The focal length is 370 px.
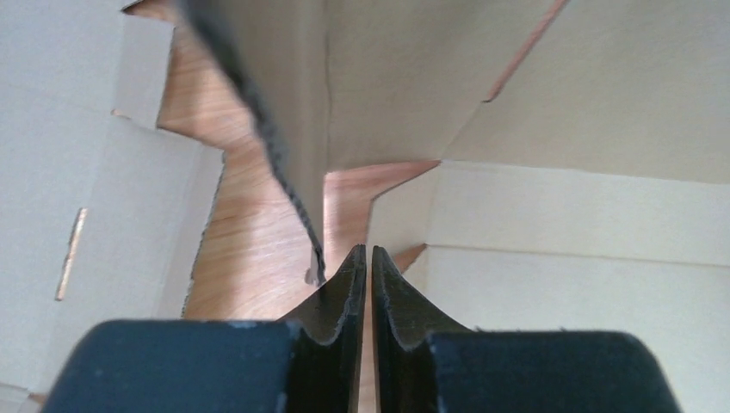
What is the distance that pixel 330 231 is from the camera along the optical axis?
0.772 ft

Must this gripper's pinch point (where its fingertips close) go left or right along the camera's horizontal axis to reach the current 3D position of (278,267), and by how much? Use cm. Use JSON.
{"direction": "left", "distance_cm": 5.7}

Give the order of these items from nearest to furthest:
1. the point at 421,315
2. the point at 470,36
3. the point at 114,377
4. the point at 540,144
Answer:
the point at 114,377
the point at 421,315
the point at 470,36
the point at 540,144

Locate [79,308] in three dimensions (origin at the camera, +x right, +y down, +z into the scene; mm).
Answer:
(-180, 60, 226)

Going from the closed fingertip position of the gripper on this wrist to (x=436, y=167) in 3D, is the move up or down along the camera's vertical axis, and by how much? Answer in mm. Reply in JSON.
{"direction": "up", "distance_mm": 45}

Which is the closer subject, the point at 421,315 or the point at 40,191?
the point at 421,315

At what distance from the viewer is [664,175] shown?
9.71 inches

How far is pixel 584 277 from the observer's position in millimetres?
247

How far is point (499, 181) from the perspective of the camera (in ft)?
0.79

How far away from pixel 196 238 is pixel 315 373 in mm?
208

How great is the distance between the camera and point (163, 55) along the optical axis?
18.9 cm

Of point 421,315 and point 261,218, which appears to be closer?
point 421,315

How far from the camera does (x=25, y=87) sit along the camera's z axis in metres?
0.22

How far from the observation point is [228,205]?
23.1cm

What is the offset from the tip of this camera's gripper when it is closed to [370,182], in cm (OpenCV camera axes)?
(0.1, -3.5, 8.6)

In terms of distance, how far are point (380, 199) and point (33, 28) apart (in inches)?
9.00

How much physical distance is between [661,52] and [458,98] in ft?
0.42

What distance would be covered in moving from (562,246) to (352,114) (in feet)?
0.53

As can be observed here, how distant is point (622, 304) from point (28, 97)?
398mm

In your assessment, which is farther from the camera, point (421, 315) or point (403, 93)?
point (403, 93)

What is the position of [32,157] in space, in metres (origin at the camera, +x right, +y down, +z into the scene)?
(-0.204, -0.032, 0.221)

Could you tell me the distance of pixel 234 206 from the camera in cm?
23.1

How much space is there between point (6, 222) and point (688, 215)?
1.429 feet

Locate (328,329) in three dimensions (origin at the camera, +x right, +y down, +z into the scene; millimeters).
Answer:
(-8, 23, 71)

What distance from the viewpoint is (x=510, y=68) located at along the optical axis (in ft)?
0.73

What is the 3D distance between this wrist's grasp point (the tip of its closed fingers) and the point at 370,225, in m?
0.09

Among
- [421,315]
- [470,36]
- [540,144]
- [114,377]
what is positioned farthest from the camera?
[540,144]
